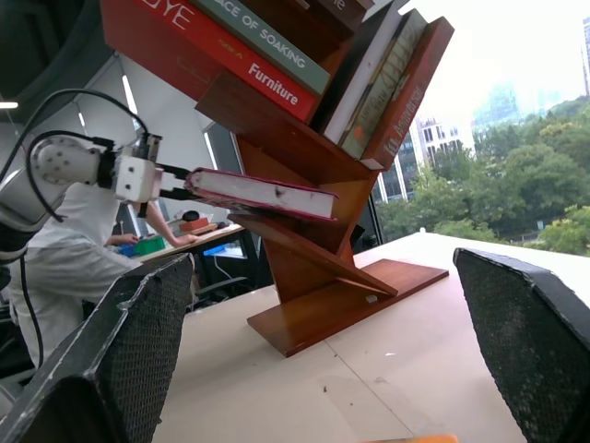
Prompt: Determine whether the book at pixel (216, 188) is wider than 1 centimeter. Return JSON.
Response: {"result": true}

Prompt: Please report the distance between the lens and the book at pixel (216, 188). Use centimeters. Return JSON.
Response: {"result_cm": 38.9}

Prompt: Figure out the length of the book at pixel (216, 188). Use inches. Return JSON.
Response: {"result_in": 6.5}

